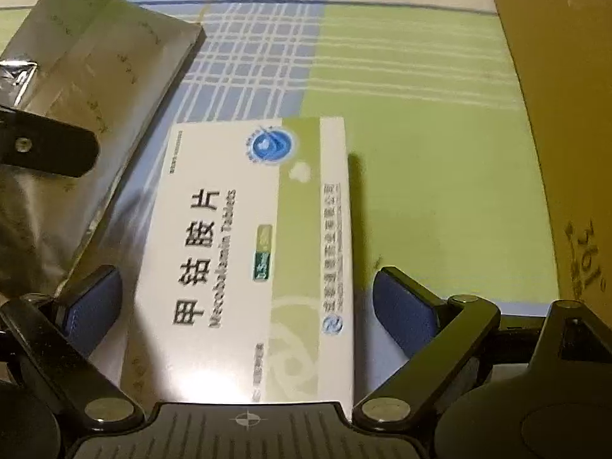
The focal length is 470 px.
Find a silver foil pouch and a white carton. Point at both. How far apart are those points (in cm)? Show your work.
Silver foil pouch: pixel (95, 60), depth: about 21.1 cm
White carton: pixel (242, 314), depth: about 14.3 cm
Difference in the image plane: about 11.8 cm
Depth difference = 21.1 - 14.3 = 6.8 cm
Total distance = sqrt(difference in the image plane^2 + depth difference^2) = sqrt(11.8^2 + 6.8^2) = 13.6 cm
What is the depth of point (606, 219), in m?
0.11
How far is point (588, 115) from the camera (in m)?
0.13
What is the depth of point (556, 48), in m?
0.15
